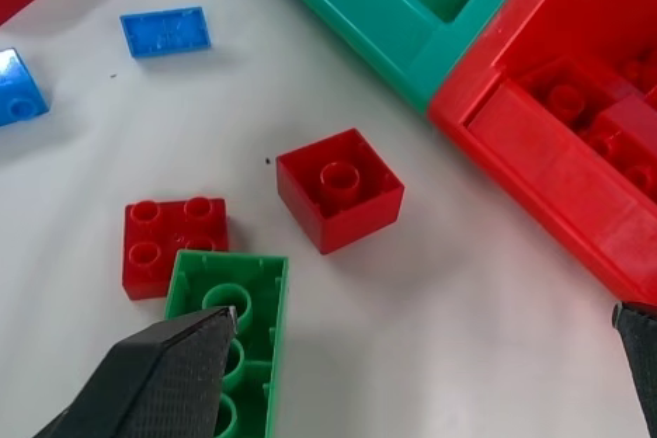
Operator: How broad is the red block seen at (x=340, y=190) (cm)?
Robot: 4 cm
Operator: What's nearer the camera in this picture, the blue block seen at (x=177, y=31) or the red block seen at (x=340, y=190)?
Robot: the red block
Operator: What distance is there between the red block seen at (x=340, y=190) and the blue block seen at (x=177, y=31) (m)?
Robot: 0.11 m
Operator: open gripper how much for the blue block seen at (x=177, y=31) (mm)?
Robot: 16 mm
